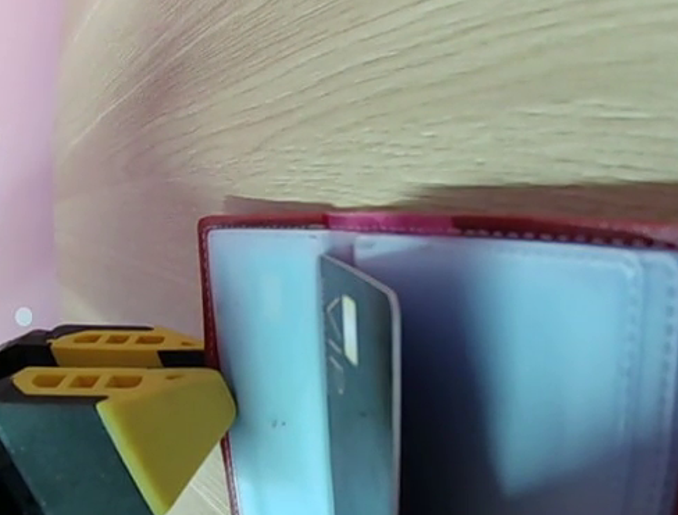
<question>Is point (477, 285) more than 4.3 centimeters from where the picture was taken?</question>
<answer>yes</answer>
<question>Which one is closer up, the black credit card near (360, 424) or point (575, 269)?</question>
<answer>point (575, 269)</answer>
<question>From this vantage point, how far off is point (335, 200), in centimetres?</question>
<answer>12.8 centimeters</answer>
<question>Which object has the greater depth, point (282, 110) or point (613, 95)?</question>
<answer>point (282, 110)</answer>
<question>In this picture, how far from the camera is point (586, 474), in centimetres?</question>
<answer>6.6 centimeters</answer>
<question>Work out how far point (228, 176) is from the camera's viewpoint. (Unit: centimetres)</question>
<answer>17.6 centimeters</answer>
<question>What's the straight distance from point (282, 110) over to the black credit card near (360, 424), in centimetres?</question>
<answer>8.4 centimeters</answer>
